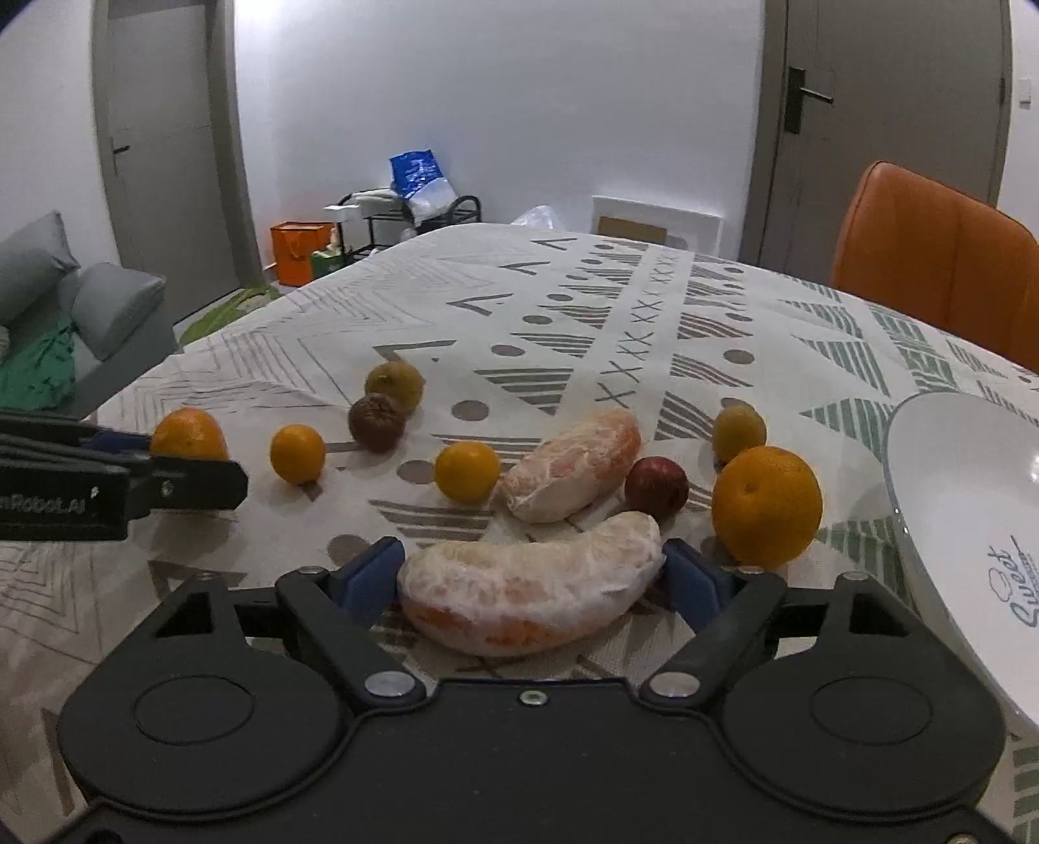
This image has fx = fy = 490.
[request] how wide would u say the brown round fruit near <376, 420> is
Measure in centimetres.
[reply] It's about 2.5 cm across.
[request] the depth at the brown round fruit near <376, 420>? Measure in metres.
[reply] The camera is 0.200 m from the brown round fruit near <376, 420>.
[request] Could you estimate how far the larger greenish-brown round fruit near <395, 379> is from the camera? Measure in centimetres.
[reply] I'd say 21.8 cm.
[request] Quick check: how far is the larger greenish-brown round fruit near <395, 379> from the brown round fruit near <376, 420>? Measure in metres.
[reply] Close to 0.027 m.
